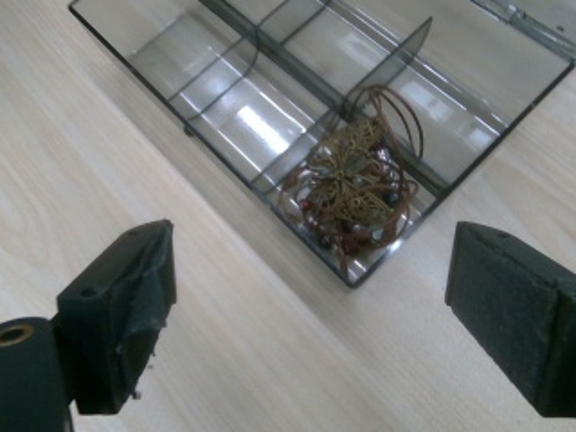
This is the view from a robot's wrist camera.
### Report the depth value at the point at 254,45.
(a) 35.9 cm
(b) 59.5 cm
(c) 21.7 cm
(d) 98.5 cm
c

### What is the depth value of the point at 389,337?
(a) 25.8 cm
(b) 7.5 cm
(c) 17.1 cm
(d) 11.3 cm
c

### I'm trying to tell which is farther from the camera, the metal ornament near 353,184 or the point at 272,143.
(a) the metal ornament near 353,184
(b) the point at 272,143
b

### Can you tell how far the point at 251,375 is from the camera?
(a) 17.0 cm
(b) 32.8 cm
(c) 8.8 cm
a

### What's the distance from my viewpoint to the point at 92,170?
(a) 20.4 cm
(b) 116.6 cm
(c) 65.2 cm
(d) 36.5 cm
a

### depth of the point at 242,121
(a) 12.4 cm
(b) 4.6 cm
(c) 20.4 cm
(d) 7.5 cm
c

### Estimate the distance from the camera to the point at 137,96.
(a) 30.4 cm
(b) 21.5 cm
b

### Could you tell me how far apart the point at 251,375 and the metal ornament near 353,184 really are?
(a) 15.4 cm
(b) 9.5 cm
b

